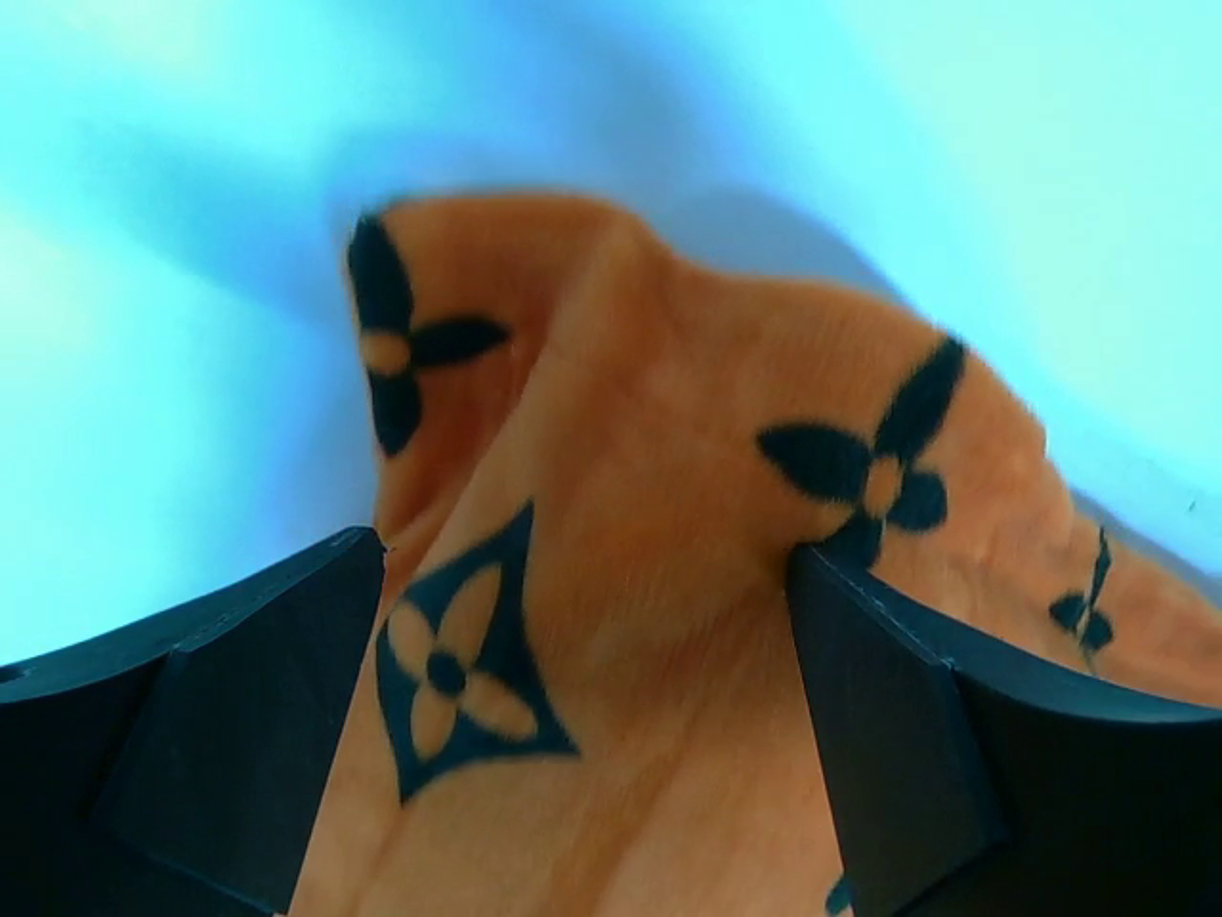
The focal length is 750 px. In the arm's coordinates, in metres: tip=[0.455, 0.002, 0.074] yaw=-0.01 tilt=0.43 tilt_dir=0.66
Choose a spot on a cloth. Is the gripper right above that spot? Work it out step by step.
Cloth: pixel (617, 425)
Going straight down, the gripper lands at: (580, 549)
Offset right in the image ≈ 0.010 m
Offset up in the image ≈ 0.023 m
Image right, in the arm's axes = (cos(yaw), sin(yaw)) = (cos(-0.01), sin(-0.01)) = (1.000, -0.010)
Image up, in the arm's axes = (-sin(yaw), cos(yaw)) = (0.010, 1.000)
Move = offset right × image right + offset up × image up = 0.010 × (1.000, -0.010) + 0.023 × (0.010, 1.000) = (0.010, 0.023) m
Goal = tip + move = (0.455, 0.002) + (0.010, 0.023) = (0.465, 0.025) m
Length of the move = √(0.010² + 0.023²) = 0.025 m
Lined up (within 0.02 m)? 0.025 ≥ 0.02, so no
